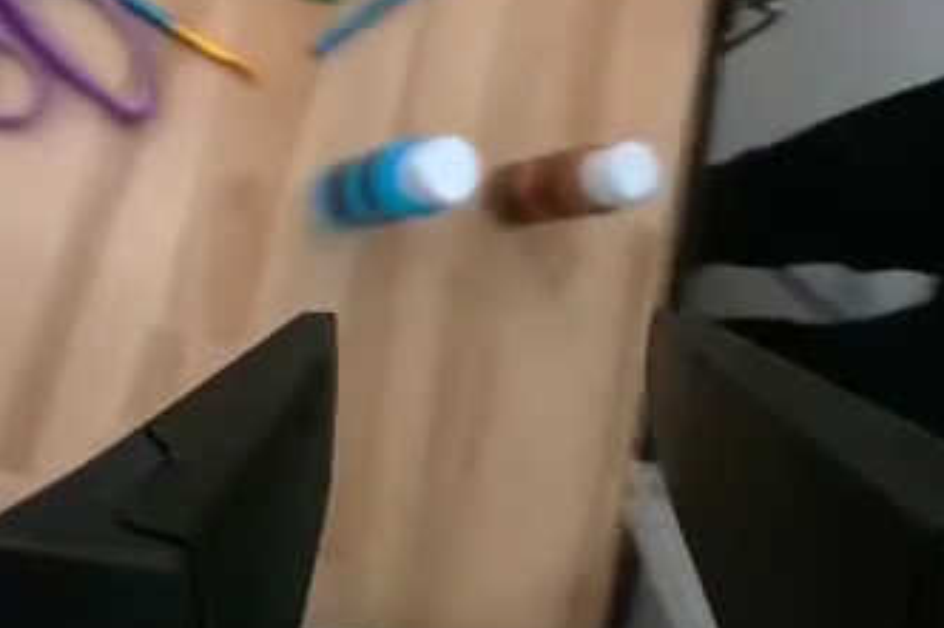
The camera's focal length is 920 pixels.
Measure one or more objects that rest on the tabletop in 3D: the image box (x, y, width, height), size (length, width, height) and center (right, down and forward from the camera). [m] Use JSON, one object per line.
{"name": "blue paint bottle", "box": [313, 136, 168, 91], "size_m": [0.031, 0.025, 0.099], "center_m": [-0.036, -0.056, 0.398]}

